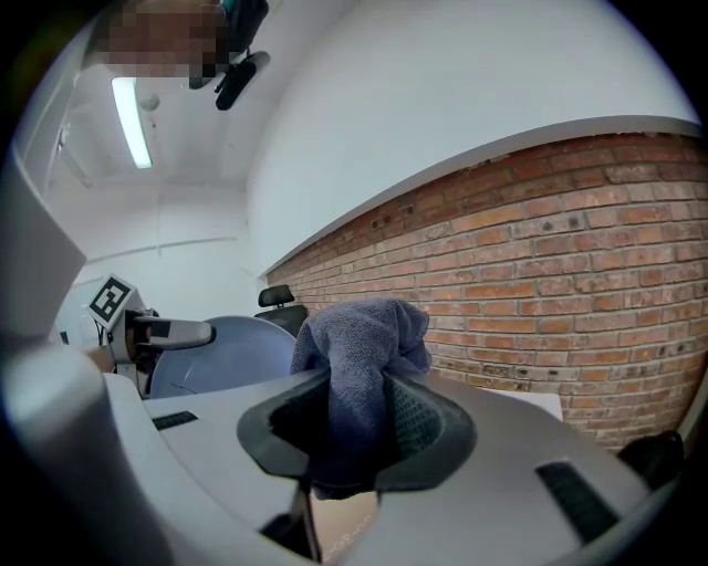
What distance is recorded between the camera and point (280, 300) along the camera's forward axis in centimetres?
169.1

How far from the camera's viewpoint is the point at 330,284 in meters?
1.29

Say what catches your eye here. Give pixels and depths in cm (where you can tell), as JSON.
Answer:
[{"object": "plate", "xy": [221, 349], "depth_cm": 20.8}, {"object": "wad", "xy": [360, 364], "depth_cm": 8.3}, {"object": "brick wall", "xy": [575, 265]}]

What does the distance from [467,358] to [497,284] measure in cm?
33.7

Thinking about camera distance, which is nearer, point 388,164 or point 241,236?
point 388,164

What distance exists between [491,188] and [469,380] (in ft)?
2.59

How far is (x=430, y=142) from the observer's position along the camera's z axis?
17.35 inches

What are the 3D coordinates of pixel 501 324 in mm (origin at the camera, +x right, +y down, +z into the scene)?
(545, 159, 492)

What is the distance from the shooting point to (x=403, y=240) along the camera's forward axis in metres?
0.77

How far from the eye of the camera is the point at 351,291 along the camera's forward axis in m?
1.11

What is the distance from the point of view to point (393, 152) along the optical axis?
0.55m

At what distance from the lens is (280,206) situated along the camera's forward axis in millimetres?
1458

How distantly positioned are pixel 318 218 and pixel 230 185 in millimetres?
3396

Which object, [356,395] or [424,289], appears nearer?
[356,395]

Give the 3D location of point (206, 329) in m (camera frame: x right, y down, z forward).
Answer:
(-0.187, 0.061, 0.165)

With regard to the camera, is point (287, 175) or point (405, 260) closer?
point (405, 260)

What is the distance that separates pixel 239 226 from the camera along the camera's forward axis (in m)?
2.86

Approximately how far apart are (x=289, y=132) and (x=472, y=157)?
160.4 cm
